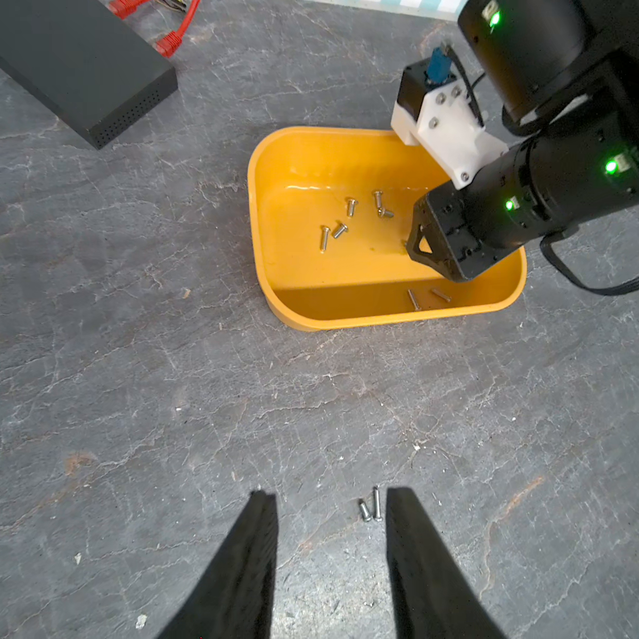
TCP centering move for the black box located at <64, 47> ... left: 8.9 in, up: 5.5 in
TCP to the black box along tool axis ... 12.1 in
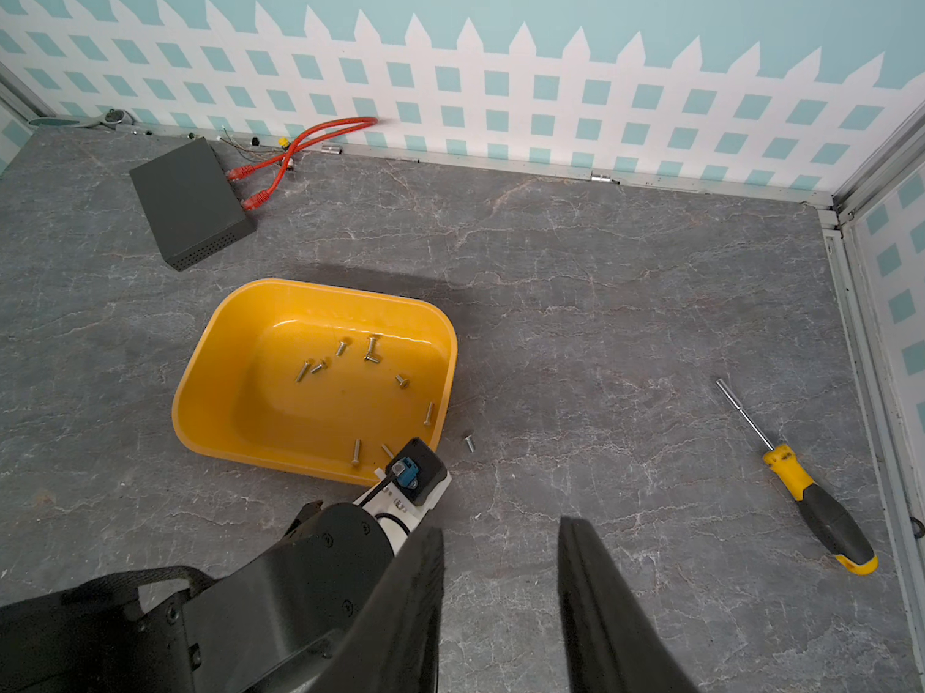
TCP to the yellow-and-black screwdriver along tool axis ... 7.4 in
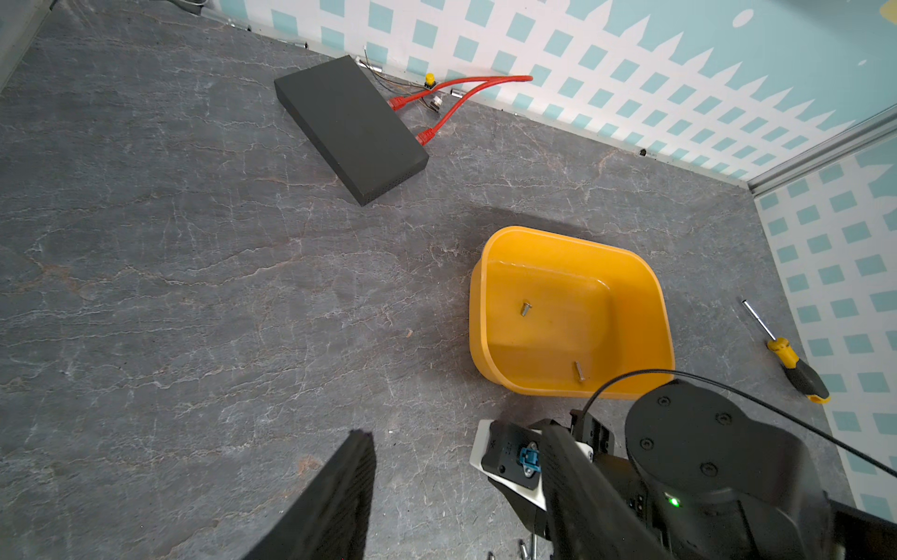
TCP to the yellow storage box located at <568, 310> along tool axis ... 11.0 in
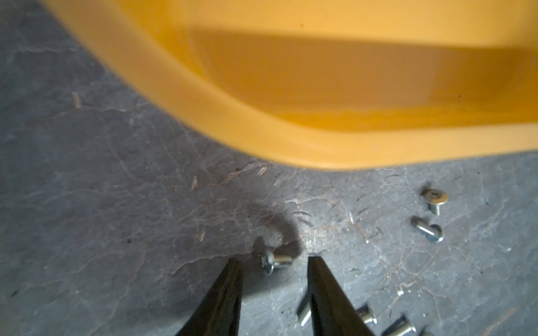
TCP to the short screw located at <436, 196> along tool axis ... 1.3 in
